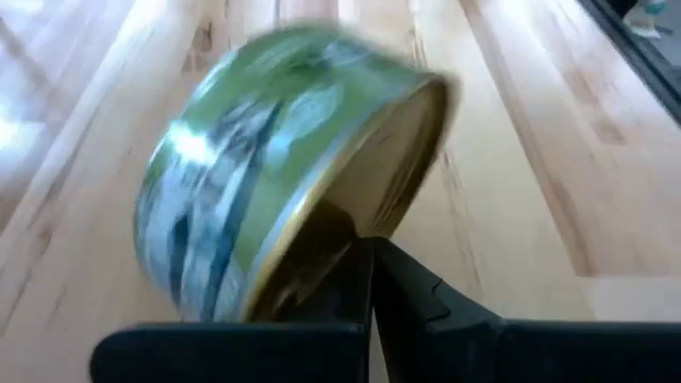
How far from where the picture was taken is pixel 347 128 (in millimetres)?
62

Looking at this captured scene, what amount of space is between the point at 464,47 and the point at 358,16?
0.07 meters

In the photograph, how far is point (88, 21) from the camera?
206 mm

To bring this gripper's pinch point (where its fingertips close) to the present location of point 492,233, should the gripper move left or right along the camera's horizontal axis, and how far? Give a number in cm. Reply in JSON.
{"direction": "right", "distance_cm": 5.1}

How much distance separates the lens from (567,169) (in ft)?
0.54

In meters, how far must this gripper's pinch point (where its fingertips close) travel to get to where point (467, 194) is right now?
0.07

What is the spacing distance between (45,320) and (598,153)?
241 mm

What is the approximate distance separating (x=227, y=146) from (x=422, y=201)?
0.10 metres

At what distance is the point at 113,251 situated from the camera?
127 mm

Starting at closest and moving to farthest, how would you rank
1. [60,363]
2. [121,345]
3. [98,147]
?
[121,345]
[60,363]
[98,147]

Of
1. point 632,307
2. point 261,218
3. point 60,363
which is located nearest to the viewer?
point 261,218

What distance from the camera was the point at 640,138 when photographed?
17.8 centimetres

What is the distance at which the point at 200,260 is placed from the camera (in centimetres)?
6.7

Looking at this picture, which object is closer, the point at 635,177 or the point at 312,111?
the point at 312,111

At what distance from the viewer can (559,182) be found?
0.520 feet

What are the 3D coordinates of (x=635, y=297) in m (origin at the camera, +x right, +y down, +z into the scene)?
(0.111, 0.039, 0.129)

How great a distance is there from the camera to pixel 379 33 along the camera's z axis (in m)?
0.22

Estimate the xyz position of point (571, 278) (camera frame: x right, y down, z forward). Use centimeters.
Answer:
(8.9, 3.3, 13.2)

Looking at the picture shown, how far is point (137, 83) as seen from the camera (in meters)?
0.18

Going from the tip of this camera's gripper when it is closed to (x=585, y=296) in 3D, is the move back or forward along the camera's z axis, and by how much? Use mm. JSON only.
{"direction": "forward", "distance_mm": 19}

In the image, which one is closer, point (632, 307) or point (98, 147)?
point (632, 307)

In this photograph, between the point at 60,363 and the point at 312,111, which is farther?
the point at 60,363

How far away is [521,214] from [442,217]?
36 millimetres

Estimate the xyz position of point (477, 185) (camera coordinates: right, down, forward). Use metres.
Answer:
(0.061, -0.004, 0.155)

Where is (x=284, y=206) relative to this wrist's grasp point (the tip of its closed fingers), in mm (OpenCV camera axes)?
(-20, -17, -49)

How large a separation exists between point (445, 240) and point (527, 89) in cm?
11.6

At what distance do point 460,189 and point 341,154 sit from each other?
10.6 cm
